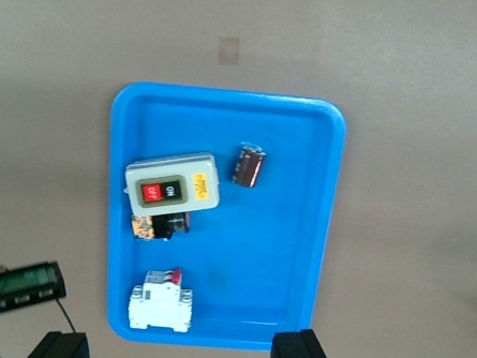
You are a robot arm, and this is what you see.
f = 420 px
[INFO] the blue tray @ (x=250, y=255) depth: 54.2 cm
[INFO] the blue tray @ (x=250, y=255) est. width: 26.2 cm
